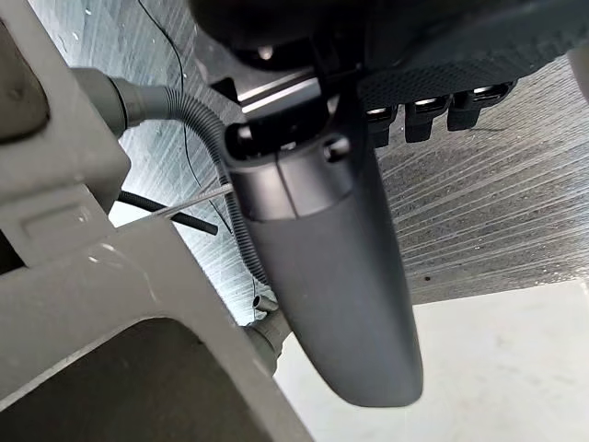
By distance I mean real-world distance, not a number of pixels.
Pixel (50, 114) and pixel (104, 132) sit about 3 centimetres from each other.
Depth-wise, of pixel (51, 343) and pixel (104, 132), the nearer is pixel (51, 343).
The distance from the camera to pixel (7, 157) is 13 centimetres.
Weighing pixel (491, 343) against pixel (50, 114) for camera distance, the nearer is pixel (50, 114).
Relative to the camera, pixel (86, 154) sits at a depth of 16 centimetres.
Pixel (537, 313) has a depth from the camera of 50 centimetres.
